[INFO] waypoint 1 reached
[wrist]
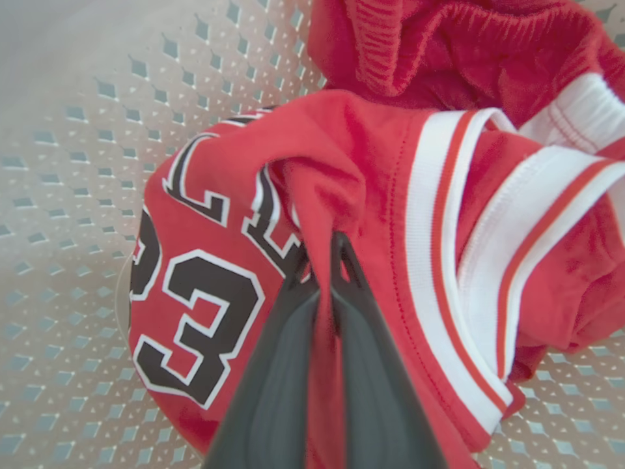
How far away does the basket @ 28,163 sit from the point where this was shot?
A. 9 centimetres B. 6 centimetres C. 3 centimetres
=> A
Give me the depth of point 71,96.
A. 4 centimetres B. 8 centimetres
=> B
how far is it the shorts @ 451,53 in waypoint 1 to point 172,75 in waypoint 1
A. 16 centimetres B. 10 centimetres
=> B
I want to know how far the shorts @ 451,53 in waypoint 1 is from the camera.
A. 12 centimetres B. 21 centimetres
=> A
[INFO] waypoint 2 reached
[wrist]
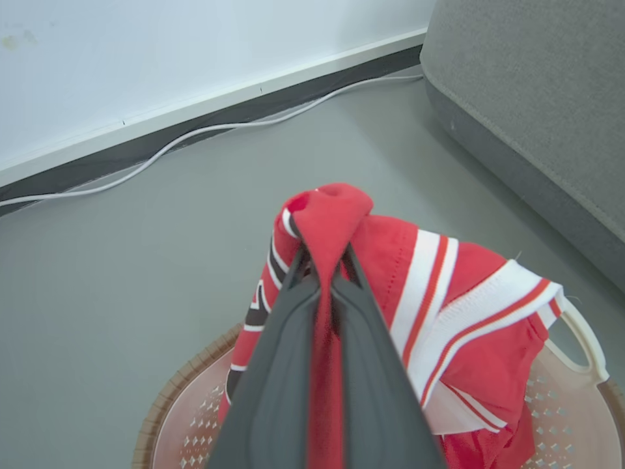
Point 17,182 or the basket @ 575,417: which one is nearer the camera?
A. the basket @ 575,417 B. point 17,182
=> A
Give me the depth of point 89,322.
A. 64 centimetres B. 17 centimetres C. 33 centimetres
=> C
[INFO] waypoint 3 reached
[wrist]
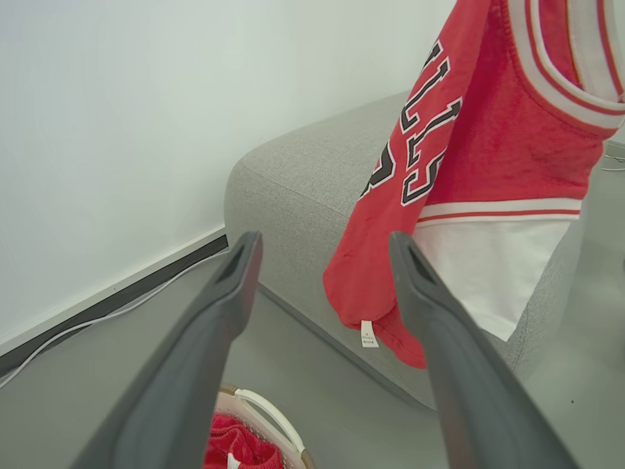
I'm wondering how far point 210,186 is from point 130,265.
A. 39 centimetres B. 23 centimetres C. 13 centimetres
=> B
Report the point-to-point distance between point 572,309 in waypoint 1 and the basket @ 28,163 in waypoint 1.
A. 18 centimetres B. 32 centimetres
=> A
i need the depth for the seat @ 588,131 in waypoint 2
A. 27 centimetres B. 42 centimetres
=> A
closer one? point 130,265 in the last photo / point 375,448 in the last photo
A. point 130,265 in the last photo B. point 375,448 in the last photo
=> B
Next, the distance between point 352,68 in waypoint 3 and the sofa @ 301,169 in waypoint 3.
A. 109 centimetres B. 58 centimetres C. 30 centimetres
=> B
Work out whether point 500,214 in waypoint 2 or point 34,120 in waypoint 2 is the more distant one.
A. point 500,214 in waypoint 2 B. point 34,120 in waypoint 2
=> A
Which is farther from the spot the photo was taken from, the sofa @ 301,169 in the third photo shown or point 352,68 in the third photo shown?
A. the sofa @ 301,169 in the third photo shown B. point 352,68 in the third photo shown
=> B
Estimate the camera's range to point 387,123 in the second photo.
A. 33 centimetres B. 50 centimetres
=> B
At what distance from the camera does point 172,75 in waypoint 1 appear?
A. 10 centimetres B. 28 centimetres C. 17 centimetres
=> A
